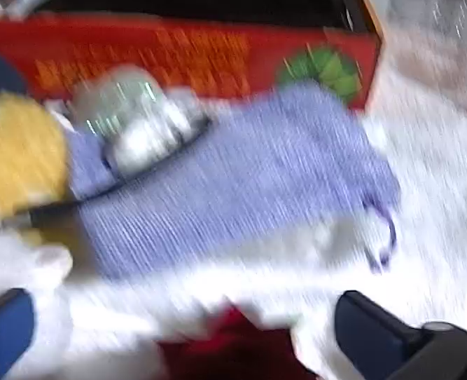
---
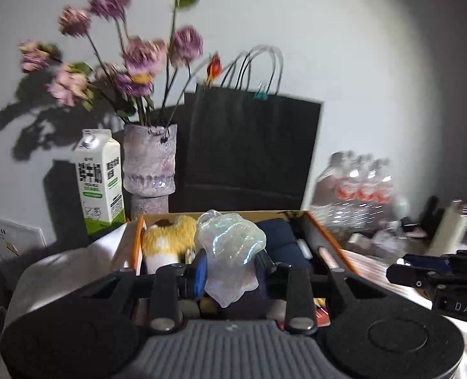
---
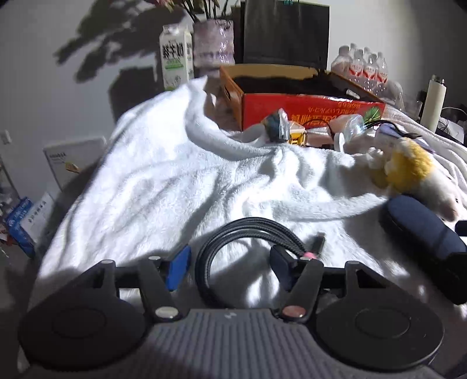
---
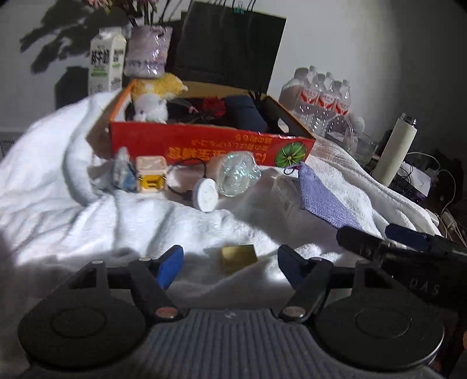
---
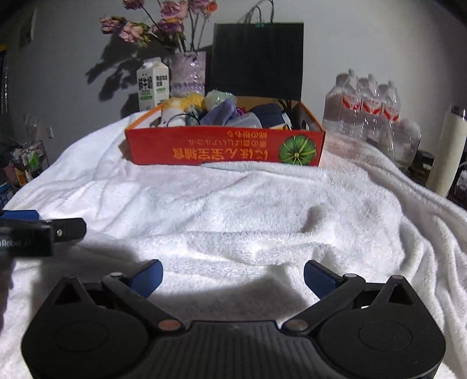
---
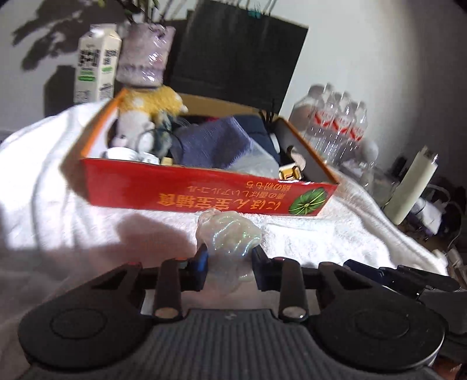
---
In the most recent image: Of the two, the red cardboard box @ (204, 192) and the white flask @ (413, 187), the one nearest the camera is the red cardboard box.
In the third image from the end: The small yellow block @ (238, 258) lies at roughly 0.189 m from the camera.
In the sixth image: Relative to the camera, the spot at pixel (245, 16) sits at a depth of 0.347 m.
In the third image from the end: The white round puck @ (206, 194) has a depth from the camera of 0.245 m.
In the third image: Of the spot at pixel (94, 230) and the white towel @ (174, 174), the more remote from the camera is the white towel @ (174, 174).
